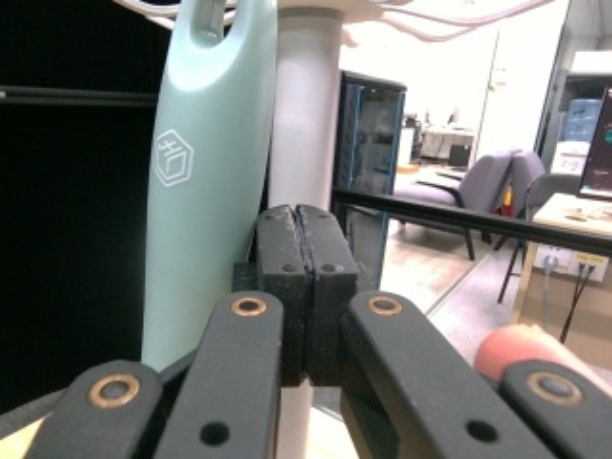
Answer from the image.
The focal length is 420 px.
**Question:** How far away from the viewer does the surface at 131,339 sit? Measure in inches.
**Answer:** around 53.6 inches

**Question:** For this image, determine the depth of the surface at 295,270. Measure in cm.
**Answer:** around 8.4 centimetres

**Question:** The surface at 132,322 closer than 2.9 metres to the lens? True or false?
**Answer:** true

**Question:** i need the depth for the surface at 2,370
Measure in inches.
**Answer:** around 41.4 inches

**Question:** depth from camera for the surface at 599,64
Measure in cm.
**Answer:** around 369.5 centimetres

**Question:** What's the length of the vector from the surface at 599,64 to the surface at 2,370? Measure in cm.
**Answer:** around 456.0 centimetres

